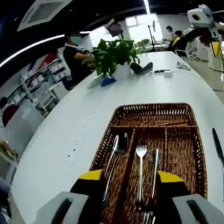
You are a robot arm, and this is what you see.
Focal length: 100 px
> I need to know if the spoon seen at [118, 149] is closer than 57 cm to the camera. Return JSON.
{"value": true}
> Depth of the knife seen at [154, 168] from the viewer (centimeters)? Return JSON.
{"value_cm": 19.6}
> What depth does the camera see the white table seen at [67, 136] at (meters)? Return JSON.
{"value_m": 0.440}
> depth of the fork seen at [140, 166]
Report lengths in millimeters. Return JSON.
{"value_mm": 212}
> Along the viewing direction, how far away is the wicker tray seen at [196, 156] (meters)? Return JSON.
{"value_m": 0.162}
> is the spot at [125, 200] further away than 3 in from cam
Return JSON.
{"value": true}
